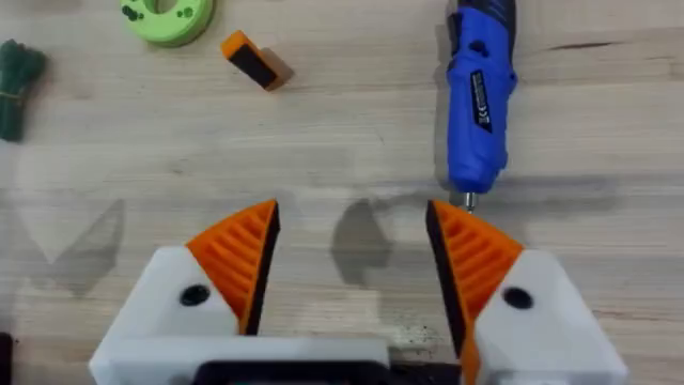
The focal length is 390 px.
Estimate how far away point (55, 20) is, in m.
0.413
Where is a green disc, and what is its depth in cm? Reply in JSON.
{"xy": [169, 28], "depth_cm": 37.2}
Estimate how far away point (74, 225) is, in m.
0.404
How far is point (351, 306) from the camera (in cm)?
36.2
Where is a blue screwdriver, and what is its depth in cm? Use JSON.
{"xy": [481, 74], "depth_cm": 31.0}
